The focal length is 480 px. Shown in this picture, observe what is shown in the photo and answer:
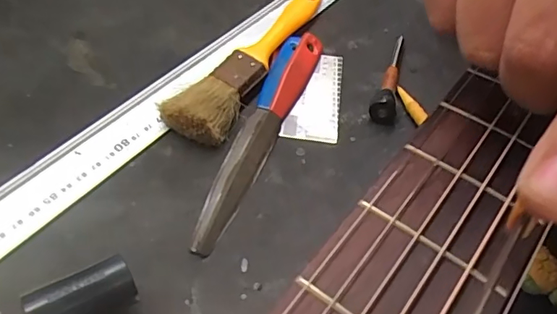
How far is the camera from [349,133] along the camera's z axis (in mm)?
307

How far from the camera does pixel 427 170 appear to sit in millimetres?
145

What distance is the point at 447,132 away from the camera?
0.158 metres

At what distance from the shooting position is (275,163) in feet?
0.934

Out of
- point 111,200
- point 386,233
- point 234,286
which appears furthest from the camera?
point 111,200

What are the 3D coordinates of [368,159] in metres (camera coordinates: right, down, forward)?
(0.055, 0.002, 0.295)

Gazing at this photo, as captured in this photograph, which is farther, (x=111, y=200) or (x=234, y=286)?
(x=111, y=200)

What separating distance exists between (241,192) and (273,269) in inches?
1.91

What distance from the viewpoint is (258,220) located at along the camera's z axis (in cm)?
25.9

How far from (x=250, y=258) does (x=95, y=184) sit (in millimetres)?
97

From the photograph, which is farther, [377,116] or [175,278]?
[377,116]

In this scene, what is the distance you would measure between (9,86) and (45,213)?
4.56 inches

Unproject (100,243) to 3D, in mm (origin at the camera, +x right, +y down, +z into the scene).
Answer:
(-90, 44, 244)

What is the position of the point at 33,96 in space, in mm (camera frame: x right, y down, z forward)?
(-161, -40, 316)

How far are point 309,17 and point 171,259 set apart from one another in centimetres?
22.8

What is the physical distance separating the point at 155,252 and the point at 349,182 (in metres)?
0.115

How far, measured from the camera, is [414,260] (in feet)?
0.405

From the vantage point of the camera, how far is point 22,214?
24.6cm

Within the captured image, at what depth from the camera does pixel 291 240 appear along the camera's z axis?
25.1 cm

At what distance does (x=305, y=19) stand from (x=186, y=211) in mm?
192

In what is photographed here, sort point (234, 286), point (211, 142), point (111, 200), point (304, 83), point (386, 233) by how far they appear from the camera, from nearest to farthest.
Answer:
1. point (386, 233)
2. point (234, 286)
3. point (111, 200)
4. point (211, 142)
5. point (304, 83)

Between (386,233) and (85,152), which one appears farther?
(85,152)

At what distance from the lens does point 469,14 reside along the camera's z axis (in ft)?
0.438
